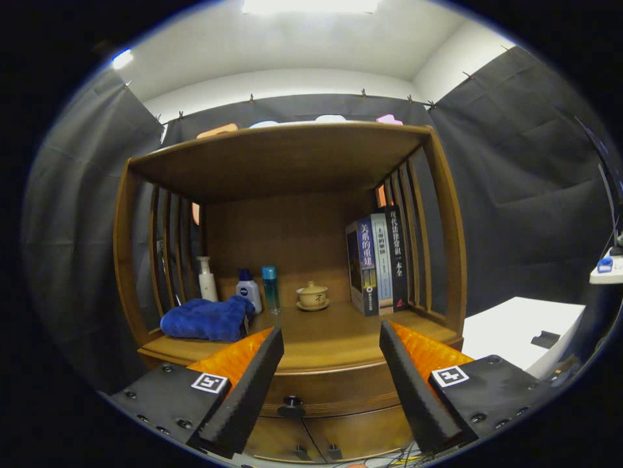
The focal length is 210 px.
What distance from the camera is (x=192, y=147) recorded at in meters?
0.27

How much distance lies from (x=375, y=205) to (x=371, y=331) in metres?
0.43

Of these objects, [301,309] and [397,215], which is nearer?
[397,215]

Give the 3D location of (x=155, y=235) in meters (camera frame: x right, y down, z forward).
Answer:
(-0.359, 0.003, 0.376)

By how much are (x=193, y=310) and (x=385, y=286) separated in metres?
0.41

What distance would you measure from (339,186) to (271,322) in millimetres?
451

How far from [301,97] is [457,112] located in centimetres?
117.5

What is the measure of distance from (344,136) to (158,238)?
0.47 m

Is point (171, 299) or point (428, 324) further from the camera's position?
point (171, 299)

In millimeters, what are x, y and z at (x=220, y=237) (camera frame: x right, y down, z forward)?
(-285, 12, 614)

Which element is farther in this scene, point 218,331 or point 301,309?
point 301,309

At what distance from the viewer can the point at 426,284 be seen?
337 millimetres

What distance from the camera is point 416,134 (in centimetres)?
28.6

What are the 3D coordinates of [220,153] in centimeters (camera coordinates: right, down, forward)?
(-16.2, -16.1, 31.8)

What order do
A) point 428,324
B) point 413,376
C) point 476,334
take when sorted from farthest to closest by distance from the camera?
point 476,334
point 428,324
point 413,376

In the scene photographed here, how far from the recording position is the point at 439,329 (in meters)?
0.27

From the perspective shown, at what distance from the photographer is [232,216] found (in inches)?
24.43

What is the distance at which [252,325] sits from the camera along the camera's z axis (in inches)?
16.49

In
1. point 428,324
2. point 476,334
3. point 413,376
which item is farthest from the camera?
point 476,334

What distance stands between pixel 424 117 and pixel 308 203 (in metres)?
1.33

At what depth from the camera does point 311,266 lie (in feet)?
1.99

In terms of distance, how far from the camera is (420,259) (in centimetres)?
38.5

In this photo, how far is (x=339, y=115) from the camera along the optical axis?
108.5cm
